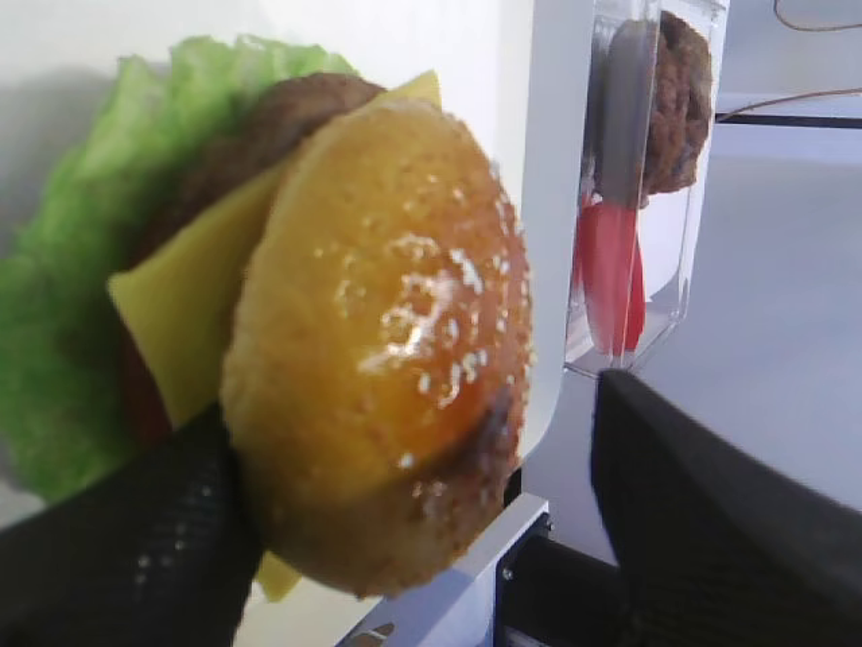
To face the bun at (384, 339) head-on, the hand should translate 0.8 cm to the left and 3.2 cm up.
